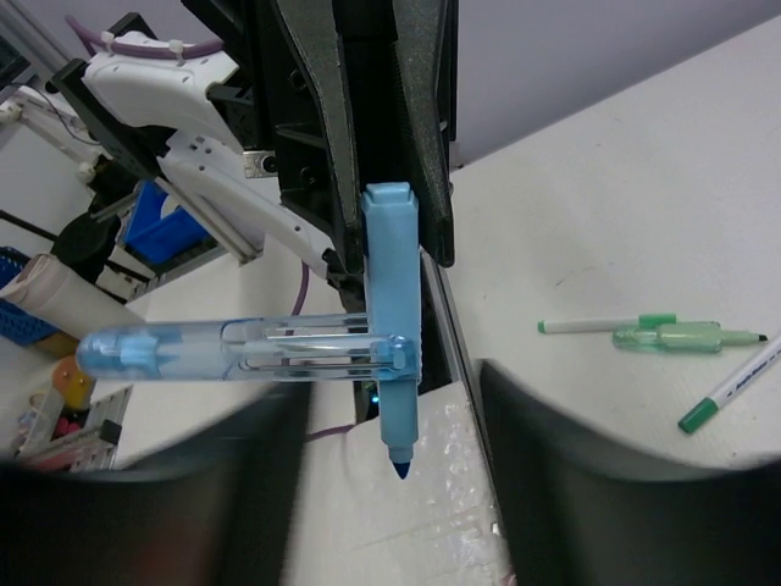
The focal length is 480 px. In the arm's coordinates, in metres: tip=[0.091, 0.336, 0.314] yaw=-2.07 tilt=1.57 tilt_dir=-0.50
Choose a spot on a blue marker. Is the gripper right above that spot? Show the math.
Blue marker: at (391, 305)
Where the gripper would land: (575, 555)
Gap right in the picture ≈ 0.017 m, ignoring height (the point only appears left of the landing spot because of the viewpoint)
Gap up in the picture ≈ -0.010 m, ignoring height (the point only appears above the landing spot because of the viewpoint)
Picture right, in the arm's axes = (cos(yaw), sin(yaw)) = (cos(-2.07), sin(-2.07)) = (-0.479, -0.878)
Picture up, in the arm's axes = (-sin(yaw), cos(yaw)) = (0.878, -0.479)
Move = gap right · picture right + gap up · picture up = 0.017 · (-0.479, -0.878) + (-0.010) · (0.878, -0.479) = (-0.017, -0.010) m
Target = tip + move = (0.091, 0.336) + (-0.017, -0.010) = (0.074, 0.326) m
Distance to move = √((-0.017)² + (-0.010)²) = 0.01972 m
Lined up (within 0.02 m)? 0.01972 < 0.02, so yes
